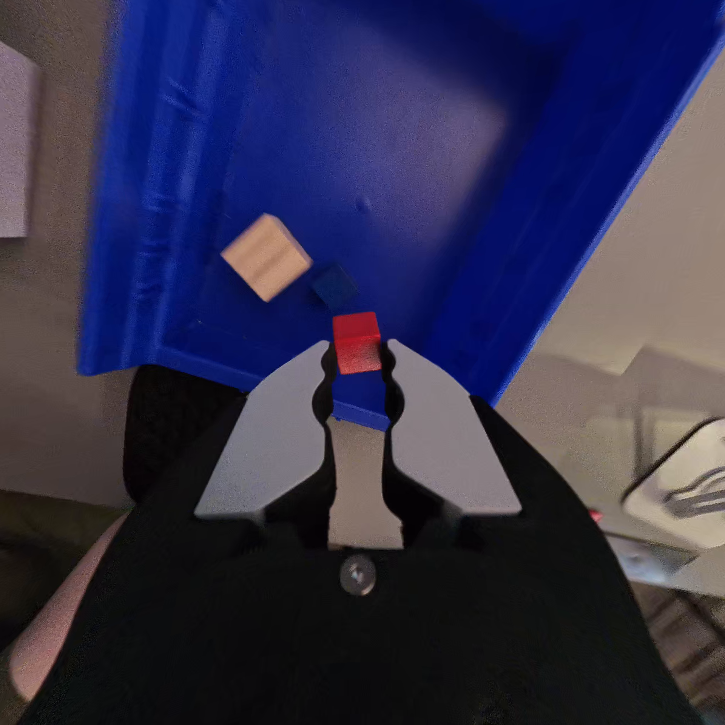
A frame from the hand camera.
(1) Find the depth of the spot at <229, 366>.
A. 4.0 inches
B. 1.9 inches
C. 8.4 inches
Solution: C
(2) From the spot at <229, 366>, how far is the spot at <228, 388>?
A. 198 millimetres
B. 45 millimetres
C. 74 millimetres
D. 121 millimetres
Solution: B
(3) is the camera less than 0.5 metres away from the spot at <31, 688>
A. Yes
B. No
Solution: A
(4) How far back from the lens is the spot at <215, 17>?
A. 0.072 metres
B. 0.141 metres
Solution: B
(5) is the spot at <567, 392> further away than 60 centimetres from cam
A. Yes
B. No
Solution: B
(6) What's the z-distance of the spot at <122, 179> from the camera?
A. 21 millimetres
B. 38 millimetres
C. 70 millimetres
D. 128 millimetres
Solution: D
